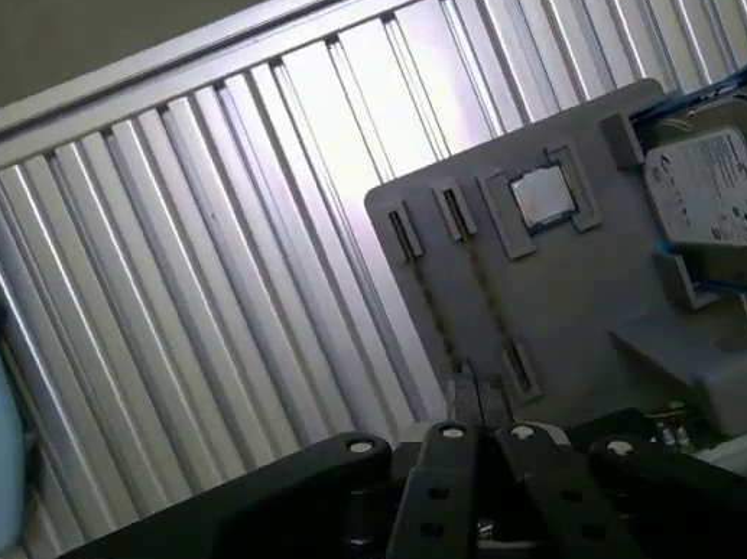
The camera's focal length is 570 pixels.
(1) Does the square silver processor chip at 542,197 fit in 0.05 m of space side to side?
1) No 2) Yes
Solution: 2) Yes
(2) In this picture, how far from the camera is the square silver processor chip at 542,197?
1) 0.210 m 2) 0.355 m
Solution: 2) 0.355 m
